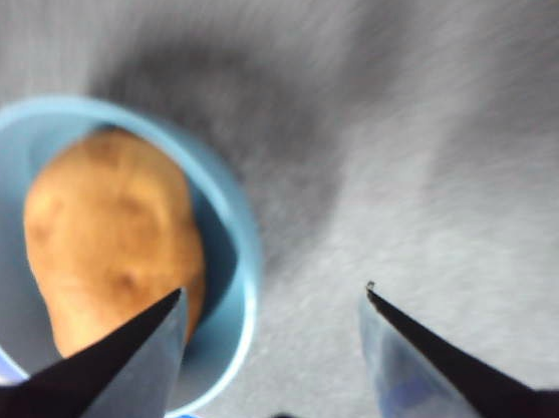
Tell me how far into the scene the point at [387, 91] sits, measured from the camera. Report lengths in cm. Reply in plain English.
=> The camera is 16.7 cm from the point at [387, 91].
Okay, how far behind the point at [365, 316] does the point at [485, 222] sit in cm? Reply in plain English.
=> Around 4.6 cm deeper.
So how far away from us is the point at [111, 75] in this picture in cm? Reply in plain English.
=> Around 19.3 cm.
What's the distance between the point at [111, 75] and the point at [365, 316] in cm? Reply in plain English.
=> About 14.5 cm.
